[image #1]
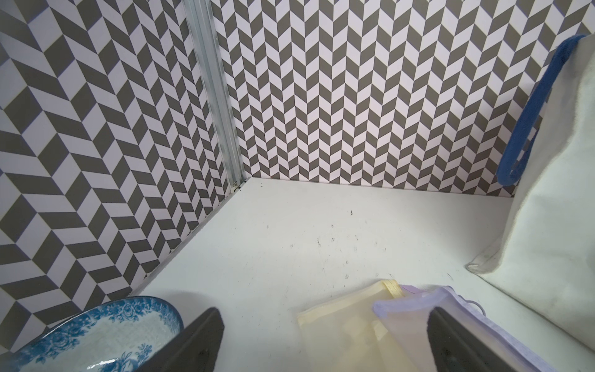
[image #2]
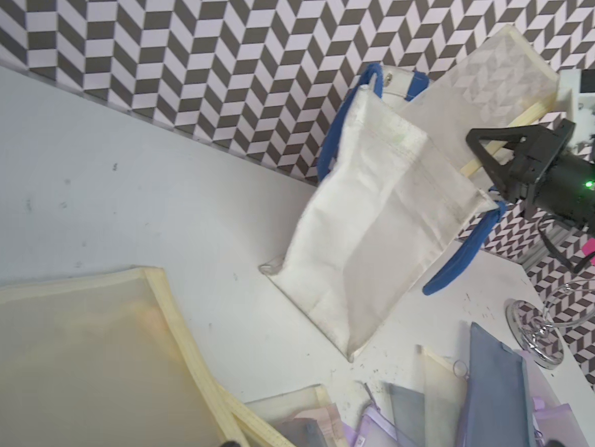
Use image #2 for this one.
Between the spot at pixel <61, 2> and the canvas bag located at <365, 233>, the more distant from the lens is the spot at pixel <61, 2>.
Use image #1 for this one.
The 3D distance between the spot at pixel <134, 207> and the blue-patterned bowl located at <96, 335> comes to 16.8 cm.
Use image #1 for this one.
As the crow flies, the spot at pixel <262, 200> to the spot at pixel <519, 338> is 39.6 cm.
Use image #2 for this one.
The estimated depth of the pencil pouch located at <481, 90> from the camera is 39.1 cm.
